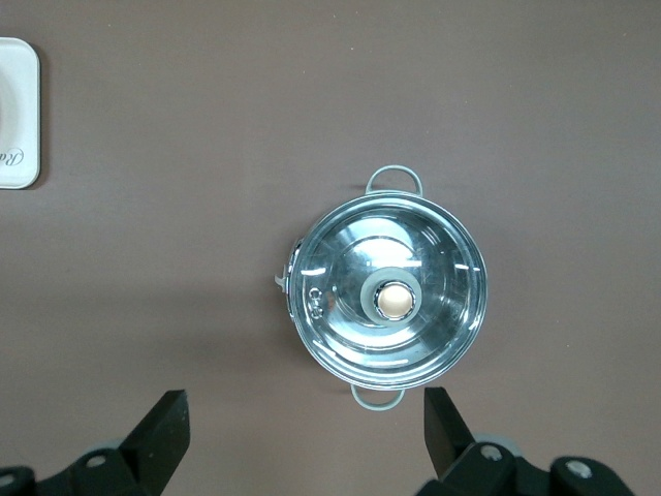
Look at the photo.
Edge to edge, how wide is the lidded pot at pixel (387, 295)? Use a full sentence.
The estimated width of the lidded pot at pixel (387, 295) is 23.5 cm.
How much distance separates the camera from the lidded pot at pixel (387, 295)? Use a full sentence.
The camera's distance to the lidded pot at pixel (387, 295) comes out to 42.9 cm.
